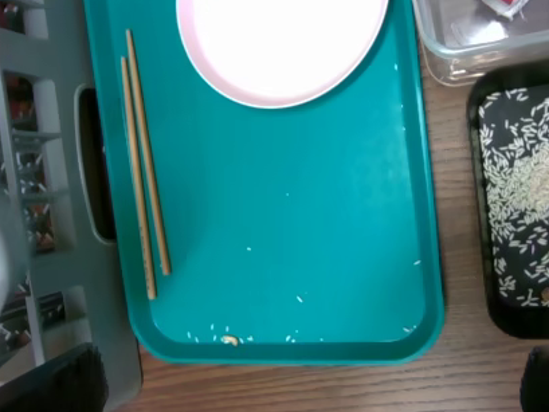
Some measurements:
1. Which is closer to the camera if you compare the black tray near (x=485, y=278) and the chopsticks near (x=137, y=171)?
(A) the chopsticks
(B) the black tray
B
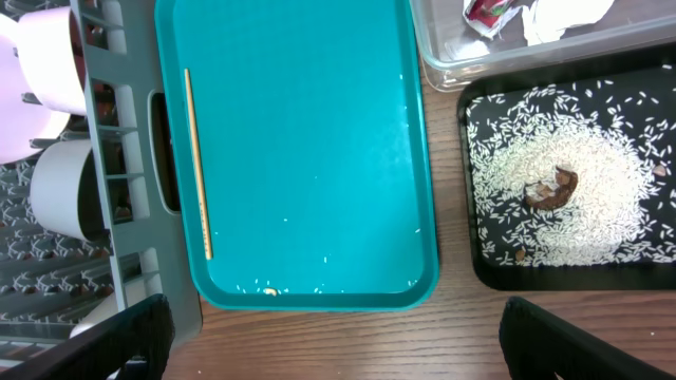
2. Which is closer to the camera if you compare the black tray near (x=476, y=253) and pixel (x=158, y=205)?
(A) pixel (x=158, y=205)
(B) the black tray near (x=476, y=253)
B
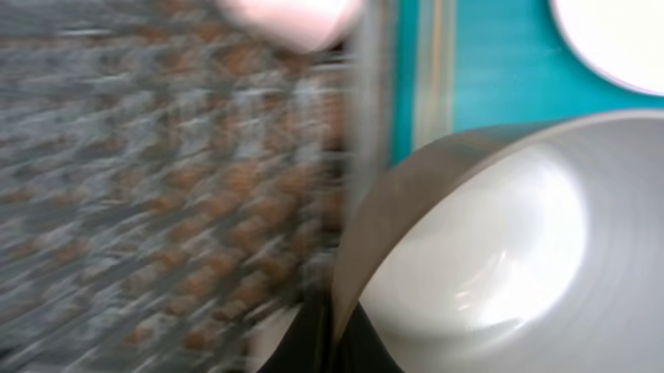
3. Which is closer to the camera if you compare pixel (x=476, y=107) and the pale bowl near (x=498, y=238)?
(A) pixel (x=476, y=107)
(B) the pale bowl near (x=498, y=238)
B
